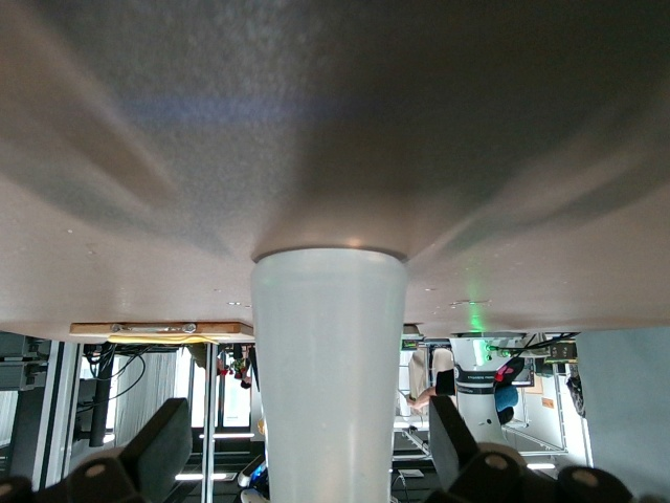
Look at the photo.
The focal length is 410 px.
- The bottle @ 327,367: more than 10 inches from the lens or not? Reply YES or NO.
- NO
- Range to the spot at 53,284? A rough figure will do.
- approx. 10 inches
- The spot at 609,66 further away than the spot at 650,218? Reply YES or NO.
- NO
